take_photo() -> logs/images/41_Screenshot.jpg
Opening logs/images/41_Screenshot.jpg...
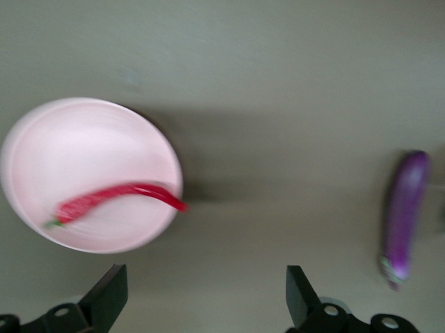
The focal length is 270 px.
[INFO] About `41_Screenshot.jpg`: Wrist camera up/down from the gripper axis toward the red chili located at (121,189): Up.
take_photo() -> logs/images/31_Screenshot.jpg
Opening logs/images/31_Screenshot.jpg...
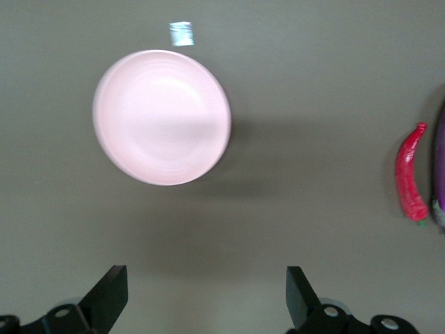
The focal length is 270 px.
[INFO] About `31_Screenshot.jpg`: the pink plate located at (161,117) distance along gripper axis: 267 mm.
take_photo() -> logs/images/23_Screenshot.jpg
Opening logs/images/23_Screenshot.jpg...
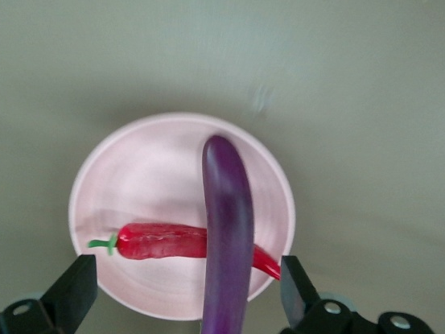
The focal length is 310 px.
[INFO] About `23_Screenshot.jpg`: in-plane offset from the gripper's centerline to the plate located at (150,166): Left 43 mm; up 31 mm.
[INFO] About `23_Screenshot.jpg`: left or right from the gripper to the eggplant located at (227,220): Right.
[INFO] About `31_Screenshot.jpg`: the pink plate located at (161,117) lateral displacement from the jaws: Left 88 mm.
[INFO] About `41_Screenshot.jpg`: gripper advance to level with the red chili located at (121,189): 179 mm.
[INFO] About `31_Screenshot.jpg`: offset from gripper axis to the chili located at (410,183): Right 307 mm; up 18 mm.
